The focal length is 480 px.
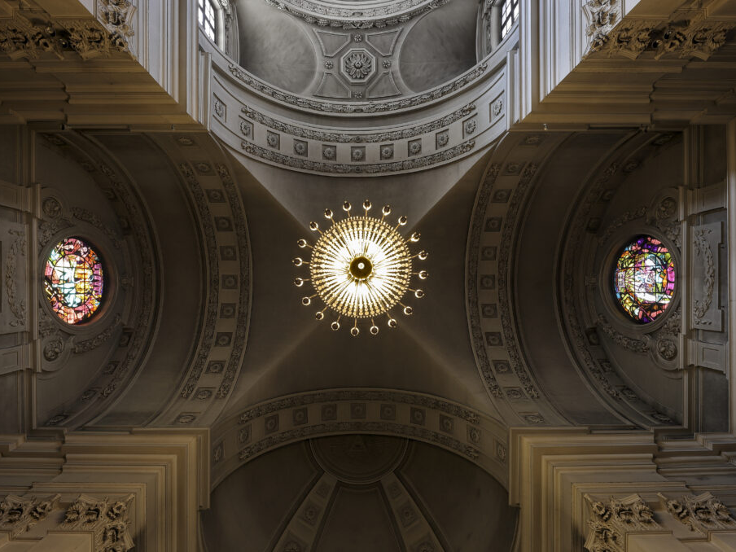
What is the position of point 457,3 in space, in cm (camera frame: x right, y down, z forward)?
(205, -622, 1103)

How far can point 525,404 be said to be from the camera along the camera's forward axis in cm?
959

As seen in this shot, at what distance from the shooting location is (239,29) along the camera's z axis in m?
11.2

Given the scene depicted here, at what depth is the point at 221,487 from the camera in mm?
10017

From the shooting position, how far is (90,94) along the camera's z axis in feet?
22.7

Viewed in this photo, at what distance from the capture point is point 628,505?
6.76 m

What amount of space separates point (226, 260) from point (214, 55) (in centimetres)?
417

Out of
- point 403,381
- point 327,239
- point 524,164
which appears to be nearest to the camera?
point 327,239

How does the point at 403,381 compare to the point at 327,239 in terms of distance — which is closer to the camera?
the point at 327,239

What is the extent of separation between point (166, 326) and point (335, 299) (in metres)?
5.31

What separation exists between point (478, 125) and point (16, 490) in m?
9.80

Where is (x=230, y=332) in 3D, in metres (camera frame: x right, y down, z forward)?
(-3.04, 1.25, 10.64)

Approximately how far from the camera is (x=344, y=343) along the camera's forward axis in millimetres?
10986

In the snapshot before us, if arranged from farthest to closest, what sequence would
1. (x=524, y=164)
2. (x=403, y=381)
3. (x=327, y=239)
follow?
(x=403, y=381) → (x=524, y=164) → (x=327, y=239)

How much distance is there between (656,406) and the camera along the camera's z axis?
9.52 m

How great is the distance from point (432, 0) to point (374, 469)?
36.9 ft

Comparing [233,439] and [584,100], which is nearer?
[584,100]

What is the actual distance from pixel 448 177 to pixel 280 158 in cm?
350

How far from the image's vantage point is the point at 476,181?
972 cm

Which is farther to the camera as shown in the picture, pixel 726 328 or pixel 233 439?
pixel 233 439

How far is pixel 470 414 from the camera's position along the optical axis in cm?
1008

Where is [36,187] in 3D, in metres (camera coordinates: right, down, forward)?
(-5.75, -1.53, 8.27)

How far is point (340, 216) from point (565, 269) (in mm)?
5158
